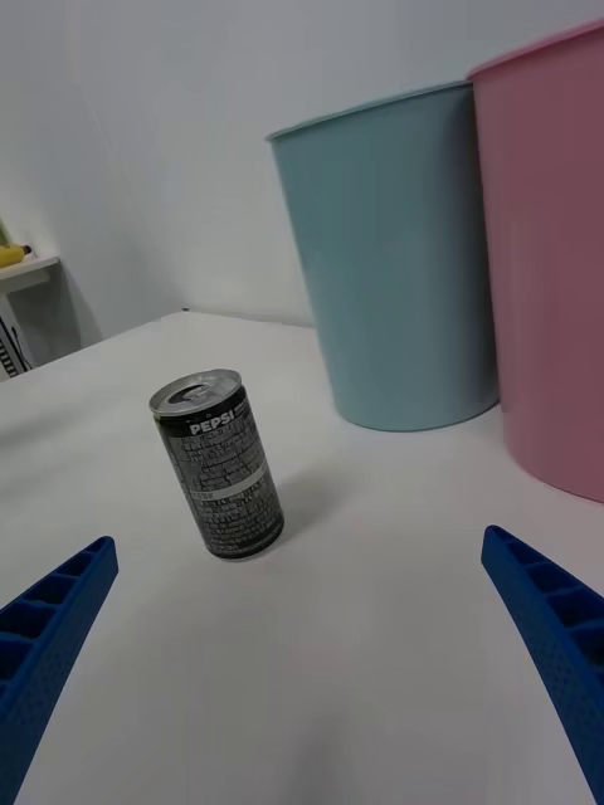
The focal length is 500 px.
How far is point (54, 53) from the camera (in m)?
0.878
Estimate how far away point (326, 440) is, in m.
0.394
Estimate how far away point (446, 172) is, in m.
0.294
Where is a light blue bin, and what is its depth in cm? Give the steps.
Pixel: (389, 228)
Opposite edges: (367, 104), (448, 424)
Apparent size = √((448 - 367)² + (424 - 104)²) = 330 px
Real size ≈ 21.9 cm
Depth = focal length · real size / apparent size = 500 · 21.9 / 330 = 33.2 cm
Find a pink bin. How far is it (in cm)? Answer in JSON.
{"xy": [540, 127], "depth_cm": 20.7}
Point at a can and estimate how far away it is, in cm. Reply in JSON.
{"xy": [210, 434], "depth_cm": 25.7}
